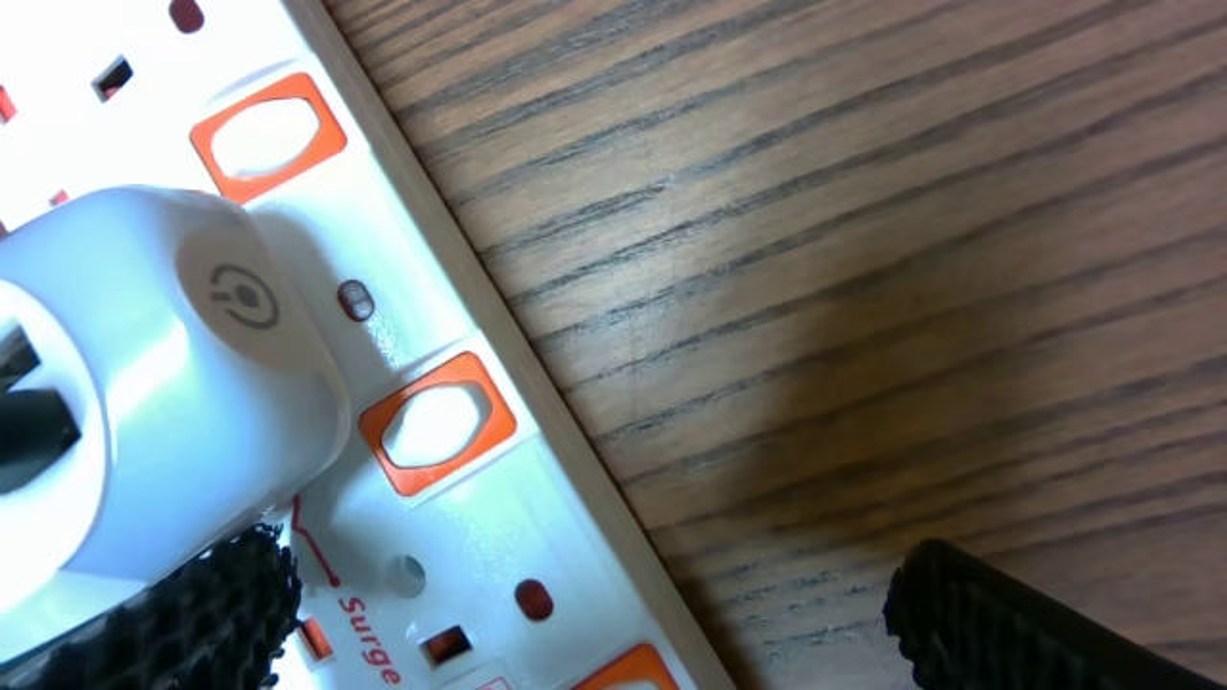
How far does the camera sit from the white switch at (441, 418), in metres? Its depth is about 0.098 metres.
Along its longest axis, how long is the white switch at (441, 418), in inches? I'd say 0.7 inches.
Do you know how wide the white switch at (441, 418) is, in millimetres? Approximately 11 millimetres.
